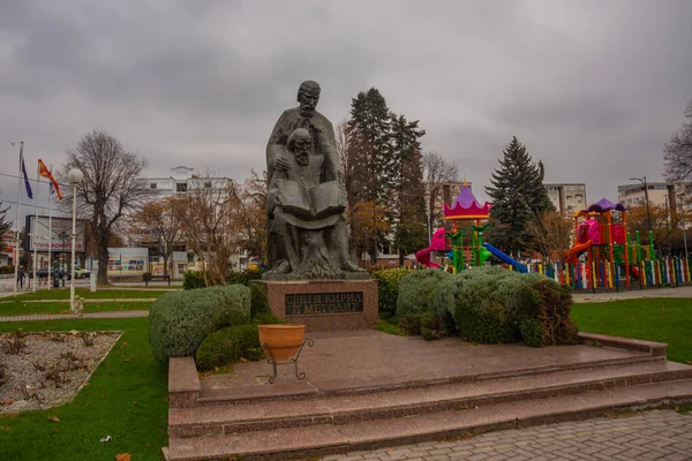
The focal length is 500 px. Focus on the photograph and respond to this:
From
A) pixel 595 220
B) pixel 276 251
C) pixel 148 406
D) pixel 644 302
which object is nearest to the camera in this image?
pixel 148 406

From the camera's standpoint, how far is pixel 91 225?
37.3m

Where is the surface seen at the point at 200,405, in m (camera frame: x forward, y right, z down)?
(4.56, -1.33, 1.60)

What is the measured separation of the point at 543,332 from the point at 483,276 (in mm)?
1294

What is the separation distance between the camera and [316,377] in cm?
553

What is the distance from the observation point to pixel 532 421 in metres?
4.85

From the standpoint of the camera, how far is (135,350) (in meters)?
9.16

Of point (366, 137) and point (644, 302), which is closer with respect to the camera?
point (644, 302)

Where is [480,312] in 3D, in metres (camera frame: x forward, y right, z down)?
(7.84, 2.11, 1.30)

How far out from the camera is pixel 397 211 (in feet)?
145

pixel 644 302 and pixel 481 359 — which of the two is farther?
pixel 644 302

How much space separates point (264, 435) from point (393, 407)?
124 centimetres

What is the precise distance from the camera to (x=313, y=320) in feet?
30.4

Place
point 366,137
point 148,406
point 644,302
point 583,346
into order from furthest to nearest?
1. point 366,137
2. point 644,302
3. point 583,346
4. point 148,406

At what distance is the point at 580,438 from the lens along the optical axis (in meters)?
4.46

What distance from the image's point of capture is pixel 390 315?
37.8ft

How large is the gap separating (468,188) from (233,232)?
43.0 feet

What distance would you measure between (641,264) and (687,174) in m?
7.29

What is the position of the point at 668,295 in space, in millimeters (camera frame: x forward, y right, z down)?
(21016, 13588, 2747)

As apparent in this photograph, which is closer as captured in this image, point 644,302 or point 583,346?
point 583,346

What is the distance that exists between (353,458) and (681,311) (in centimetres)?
1329

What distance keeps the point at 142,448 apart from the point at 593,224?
1111 inches

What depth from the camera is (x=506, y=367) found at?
5812 millimetres
